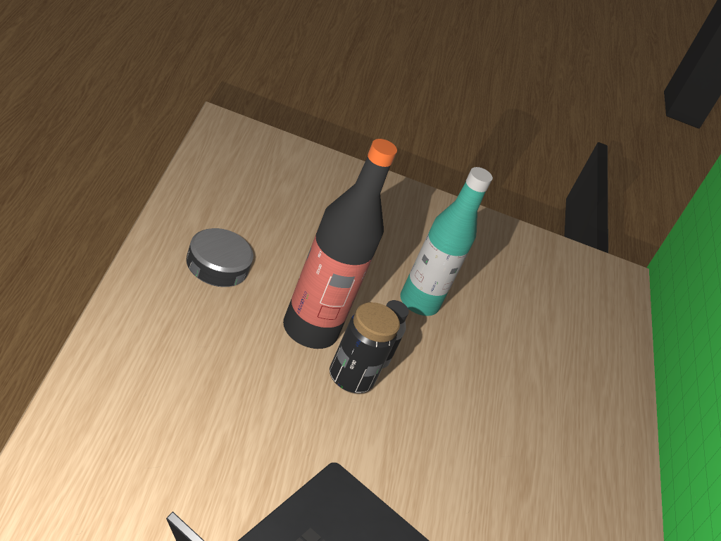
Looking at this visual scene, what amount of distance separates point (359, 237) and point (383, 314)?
10.4cm

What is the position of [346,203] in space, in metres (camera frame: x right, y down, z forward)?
(-0.017, -0.078, 1.296)

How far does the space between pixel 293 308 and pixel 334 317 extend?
0.055 meters

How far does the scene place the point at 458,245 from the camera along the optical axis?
145.3 cm

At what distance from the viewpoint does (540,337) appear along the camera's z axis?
1582mm

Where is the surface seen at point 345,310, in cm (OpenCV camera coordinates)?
(-1.9, 5.0, 138.8)

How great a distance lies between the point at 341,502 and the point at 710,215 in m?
0.741

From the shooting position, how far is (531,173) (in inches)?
129.47

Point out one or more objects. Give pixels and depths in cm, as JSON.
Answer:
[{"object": "jar", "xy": [365, 347], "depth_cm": 132.4}, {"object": "bottle", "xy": [340, 255], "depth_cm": 131.7}]

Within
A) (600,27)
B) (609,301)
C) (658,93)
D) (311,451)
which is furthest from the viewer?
(600,27)

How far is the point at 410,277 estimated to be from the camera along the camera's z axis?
1.523 m

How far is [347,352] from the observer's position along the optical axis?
4.407ft

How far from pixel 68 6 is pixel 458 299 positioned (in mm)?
2020

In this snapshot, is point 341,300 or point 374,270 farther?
point 374,270

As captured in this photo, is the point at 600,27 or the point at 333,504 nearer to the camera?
the point at 333,504

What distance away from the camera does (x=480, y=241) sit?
5.609 feet

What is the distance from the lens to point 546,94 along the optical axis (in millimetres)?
3692

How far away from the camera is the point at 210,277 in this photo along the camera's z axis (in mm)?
1433
